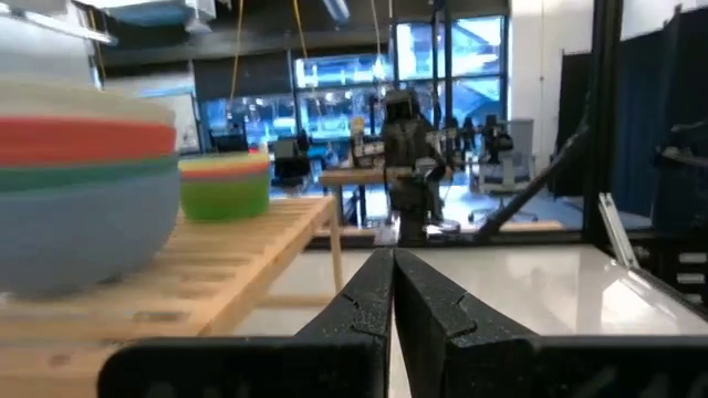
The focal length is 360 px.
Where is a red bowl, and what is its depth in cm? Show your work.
Pixel: (42, 139)
Opposite edges: (87, 119), (87, 161)
Apparent size = 161 − 119 = 42 px
Real size ≈ 2.4 cm
Depth = focal length × real size ÷ apparent size = 360 × 2.4 ÷ 42 = 20.6 cm
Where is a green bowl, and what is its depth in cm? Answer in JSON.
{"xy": [20, 178], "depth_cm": 19.1}
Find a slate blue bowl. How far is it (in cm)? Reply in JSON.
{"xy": [86, 231], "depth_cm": 21.8}
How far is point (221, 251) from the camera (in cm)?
32.3
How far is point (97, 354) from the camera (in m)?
0.18
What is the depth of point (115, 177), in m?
0.22
